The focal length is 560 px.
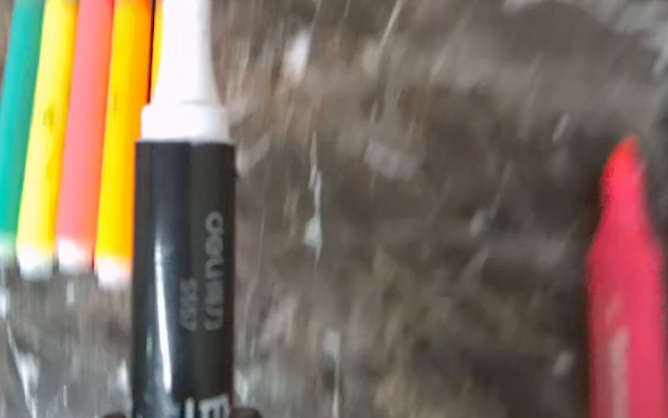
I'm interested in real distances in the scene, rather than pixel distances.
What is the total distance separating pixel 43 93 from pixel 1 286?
7.1 centimetres

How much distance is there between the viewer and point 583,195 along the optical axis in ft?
0.613

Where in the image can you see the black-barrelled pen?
[179, 253]

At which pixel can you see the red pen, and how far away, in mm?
(632, 391), 165 mm

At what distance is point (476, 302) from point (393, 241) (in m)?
0.027

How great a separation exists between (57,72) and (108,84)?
0.073 ft

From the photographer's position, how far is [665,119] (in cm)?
19.0

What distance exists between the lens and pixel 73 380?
0.608 feet

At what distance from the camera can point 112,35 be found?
193mm

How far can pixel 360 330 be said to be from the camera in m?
0.183

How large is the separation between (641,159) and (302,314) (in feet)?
0.346

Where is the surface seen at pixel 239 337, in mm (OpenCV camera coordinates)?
(-32, 38, 185)

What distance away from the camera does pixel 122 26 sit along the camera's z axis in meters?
0.192

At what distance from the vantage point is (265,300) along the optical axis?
18.6cm

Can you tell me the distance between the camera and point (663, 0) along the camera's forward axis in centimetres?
19.6

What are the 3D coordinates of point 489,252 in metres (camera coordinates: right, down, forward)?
(0.042, 0.010, 0.185)
